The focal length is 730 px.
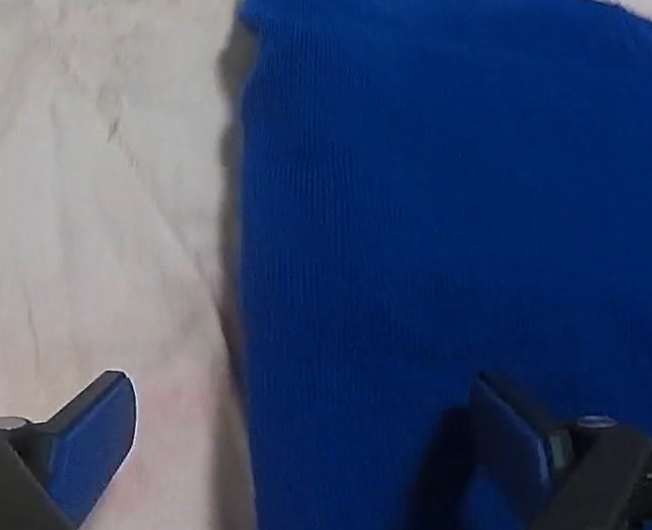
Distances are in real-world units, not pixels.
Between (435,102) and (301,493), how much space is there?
0.143 metres

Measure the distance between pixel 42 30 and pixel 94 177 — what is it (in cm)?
9.9

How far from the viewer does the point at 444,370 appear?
0.577 feet

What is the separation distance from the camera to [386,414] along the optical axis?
166mm

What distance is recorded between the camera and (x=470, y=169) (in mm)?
221

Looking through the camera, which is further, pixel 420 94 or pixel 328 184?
pixel 420 94

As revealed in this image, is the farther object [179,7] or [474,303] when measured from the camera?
[179,7]

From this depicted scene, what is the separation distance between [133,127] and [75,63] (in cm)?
5.0

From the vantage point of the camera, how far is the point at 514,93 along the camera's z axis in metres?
0.252

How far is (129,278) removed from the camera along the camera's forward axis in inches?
8.40

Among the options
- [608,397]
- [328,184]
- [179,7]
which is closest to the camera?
[608,397]

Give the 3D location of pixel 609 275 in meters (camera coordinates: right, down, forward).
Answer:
(0.083, 0.004, 0.203)

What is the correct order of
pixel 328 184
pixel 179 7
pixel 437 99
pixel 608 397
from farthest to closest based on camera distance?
pixel 179 7 > pixel 437 99 > pixel 328 184 > pixel 608 397

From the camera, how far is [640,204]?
22.3 cm

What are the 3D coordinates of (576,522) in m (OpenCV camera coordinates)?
(0.029, 0.030, 0.077)

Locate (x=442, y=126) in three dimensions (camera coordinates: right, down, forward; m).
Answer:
(0.038, -0.045, 0.231)

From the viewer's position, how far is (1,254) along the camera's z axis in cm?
21.1

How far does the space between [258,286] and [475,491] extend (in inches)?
2.96

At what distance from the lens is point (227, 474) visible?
0.178 metres

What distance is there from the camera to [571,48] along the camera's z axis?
0.284m

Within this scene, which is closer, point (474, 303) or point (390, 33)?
point (474, 303)

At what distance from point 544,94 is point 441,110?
0.047 metres

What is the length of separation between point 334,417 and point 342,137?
9.3 cm
